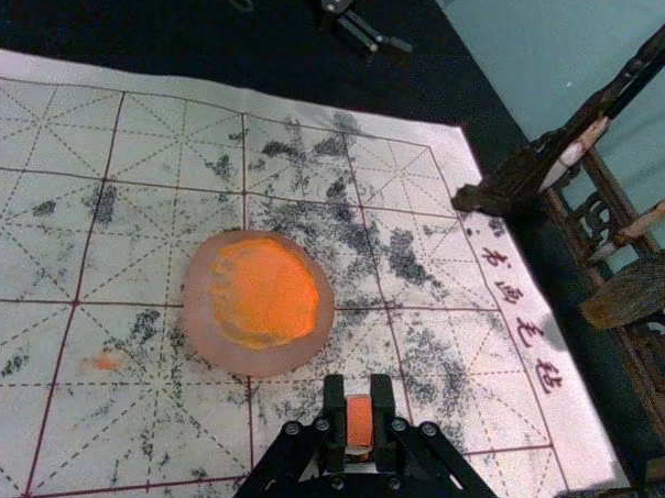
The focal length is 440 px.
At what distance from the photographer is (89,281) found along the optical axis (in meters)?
0.260

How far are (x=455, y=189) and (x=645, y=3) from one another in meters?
0.251

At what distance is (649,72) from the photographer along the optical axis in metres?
0.275

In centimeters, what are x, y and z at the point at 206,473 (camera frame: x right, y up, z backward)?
(-6.3, -11.3, -21.7)

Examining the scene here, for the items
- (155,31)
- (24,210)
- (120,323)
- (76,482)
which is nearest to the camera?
(76,482)

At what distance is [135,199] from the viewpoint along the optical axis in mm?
305

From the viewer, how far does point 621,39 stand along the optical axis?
0.431 meters

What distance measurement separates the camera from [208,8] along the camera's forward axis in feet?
1.620

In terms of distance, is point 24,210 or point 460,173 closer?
point 24,210

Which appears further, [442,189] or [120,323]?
[442,189]

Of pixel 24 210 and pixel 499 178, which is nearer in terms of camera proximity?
pixel 24 210

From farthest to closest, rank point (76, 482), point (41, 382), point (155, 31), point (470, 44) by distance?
point (470, 44), point (155, 31), point (41, 382), point (76, 482)

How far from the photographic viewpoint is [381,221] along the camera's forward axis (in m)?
0.366

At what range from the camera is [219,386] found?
245 millimetres

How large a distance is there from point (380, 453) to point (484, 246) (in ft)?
0.913

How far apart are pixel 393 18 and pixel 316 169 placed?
39.7cm

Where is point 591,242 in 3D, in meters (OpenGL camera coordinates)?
(0.193, 0.005, -0.318)

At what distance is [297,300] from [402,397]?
0.295 feet

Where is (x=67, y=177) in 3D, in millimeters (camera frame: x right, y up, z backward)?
(-183, 50, -299)

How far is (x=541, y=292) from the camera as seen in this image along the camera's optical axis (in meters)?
0.370

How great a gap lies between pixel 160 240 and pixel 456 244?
239mm

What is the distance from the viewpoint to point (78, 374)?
22.7 centimetres

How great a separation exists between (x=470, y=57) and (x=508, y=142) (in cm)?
20.0
